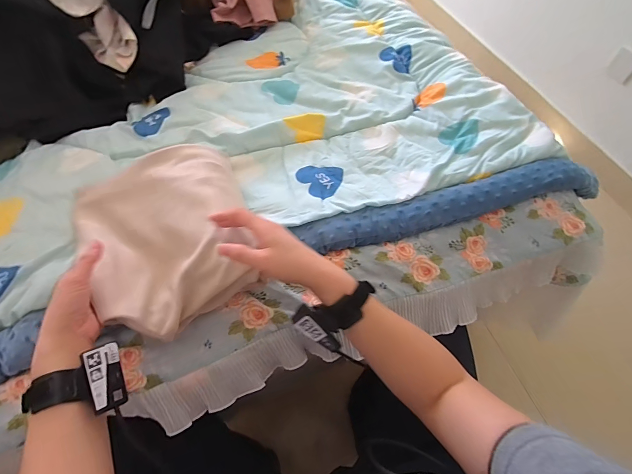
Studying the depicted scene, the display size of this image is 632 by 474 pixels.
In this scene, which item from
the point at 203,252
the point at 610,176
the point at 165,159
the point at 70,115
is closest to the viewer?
the point at 203,252

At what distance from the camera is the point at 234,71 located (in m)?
0.780

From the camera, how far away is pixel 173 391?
477 millimetres

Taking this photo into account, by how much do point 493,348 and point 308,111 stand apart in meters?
0.841

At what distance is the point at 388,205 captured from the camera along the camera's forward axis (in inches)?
22.91

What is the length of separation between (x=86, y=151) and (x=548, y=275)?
3.026 feet

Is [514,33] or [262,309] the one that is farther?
[514,33]

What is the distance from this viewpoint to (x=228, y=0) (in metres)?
0.815

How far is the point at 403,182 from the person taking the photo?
0.606m

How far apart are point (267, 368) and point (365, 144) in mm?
444

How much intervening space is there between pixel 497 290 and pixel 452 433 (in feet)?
1.074

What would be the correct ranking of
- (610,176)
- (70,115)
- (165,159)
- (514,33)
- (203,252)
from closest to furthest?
(203,252)
(165,159)
(70,115)
(610,176)
(514,33)

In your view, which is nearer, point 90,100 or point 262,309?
point 262,309

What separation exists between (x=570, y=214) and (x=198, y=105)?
0.757 meters

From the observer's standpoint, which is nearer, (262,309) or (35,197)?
(262,309)

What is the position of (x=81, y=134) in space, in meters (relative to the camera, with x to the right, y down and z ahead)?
(-0.462, -0.203, 0.661)

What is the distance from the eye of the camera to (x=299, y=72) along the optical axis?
77.3 centimetres

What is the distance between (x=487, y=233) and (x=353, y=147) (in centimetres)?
29.0

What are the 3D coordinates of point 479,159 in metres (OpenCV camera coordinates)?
(0.301, -0.142, 0.618)

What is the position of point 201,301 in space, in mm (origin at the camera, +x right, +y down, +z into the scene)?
(-157, 89, 462)

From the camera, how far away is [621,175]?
1158 mm

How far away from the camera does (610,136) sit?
1.305 m

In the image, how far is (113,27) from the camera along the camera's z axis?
0.712m
